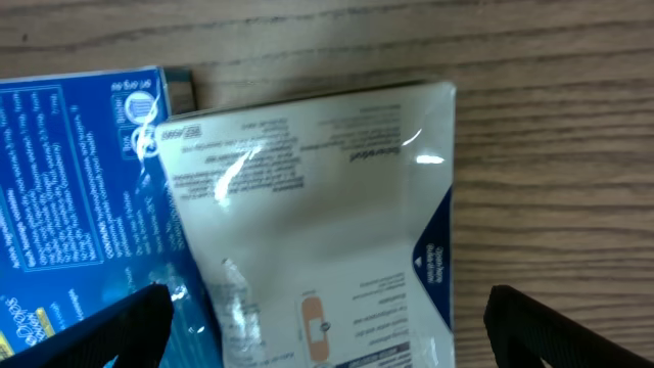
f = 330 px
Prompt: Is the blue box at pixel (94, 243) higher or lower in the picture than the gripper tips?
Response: higher

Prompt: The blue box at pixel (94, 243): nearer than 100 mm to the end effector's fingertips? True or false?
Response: true

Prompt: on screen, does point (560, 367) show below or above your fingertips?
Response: below

